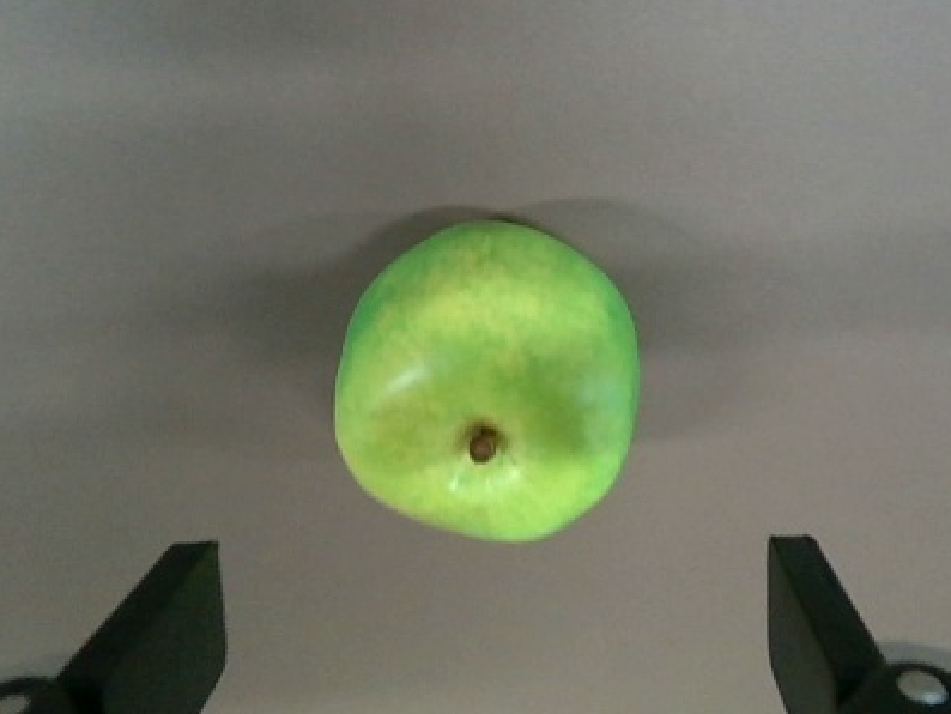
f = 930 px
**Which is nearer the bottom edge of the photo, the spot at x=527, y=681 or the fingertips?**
the spot at x=527, y=681

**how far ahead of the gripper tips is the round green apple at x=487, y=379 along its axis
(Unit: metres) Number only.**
0.050

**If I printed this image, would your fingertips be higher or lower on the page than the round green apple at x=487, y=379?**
lower

